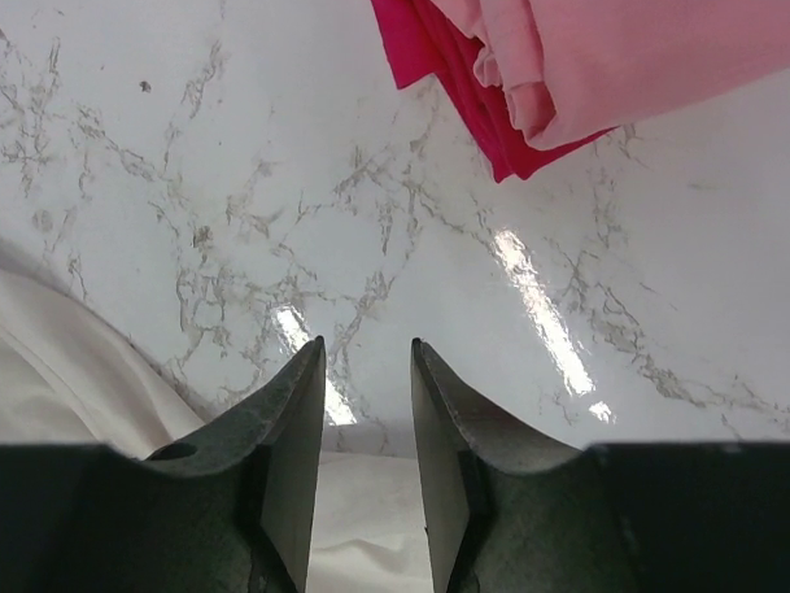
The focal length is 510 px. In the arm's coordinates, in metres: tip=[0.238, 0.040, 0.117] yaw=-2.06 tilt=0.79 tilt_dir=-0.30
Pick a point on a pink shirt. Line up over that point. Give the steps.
Pink shirt: pixel (634, 36)
Going straight down, the gripper lands at: (407, 304)
Gap right in the image ≈ 0.076 m
Gap up in the image ≈ 0.091 m
Image right, in the arm's axes = (cos(yaw), sin(yaw)) = (cos(-2.06), sin(-2.06)) = (-0.470, -0.883)
Image up, in the arm's axes = (-sin(yaw), cos(yaw)) = (0.883, -0.470)
Move = gap right · image right + gap up · image up = 0.076 · (-0.470, -0.883) + 0.091 · (0.883, -0.470) = (0.045, -0.110) m
Goal = tip + move = (0.238, 0.040) + (0.045, -0.110) = (0.283, -0.070) m
Distance to move = √(0.045² + (-0.110)²) = 0.119 m
Lined up before moving (within 0.02 m)? 0.119 ≥ 0.02, so no
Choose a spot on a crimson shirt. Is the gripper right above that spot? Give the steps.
Crimson shirt: pixel (433, 49)
Going straight down, the gripper lands at: (407, 304)
Gap right in the image ≈ 0.014 m
Gap up in the image ≈ 0.115 m
Image right, in the arm's axes = (cos(yaw), sin(yaw)) = (cos(-2.06), sin(-2.06)) = (-0.470, -0.883)
Image up, in the arm's axes = (-sin(yaw), cos(yaw)) = (0.883, -0.470)
Move = gap right · image right + gap up · image up = 0.014 · (-0.470, -0.883) + 0.115 · (0.883, -0.470) = (0.095, -0.066) m
Goal = tip + move = (0.238, 0.040) + (0.095, -0.066) = (0.333, -0.026) m
Distance to move = √(0.095² + (-0.066)²) = 0.116 m
Lined up (within 0.02 m)? 0.116 ≥ 0.02, so no
